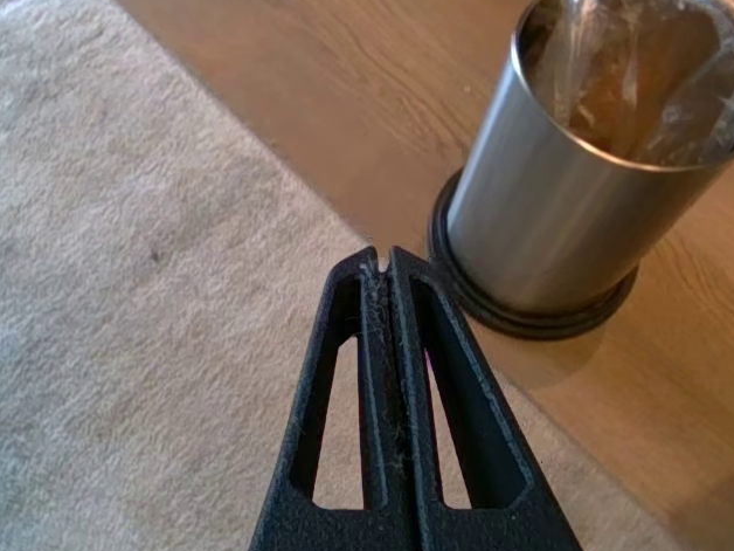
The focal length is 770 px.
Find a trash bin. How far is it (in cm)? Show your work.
Location: (630, 107)
Opposite edges: (505, 68), (683, 211)
Span in pixels = √((683 - 505)² + (211 - 68)²) = 228 px
Physical span ≈ 17.9 cm
Distance = focal length × physical span / span in pixels = 770 × 17.9 / 228 = 60.5 cm
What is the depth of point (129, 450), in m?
0.751
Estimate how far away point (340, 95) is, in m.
0.927
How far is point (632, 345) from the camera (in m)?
0.813
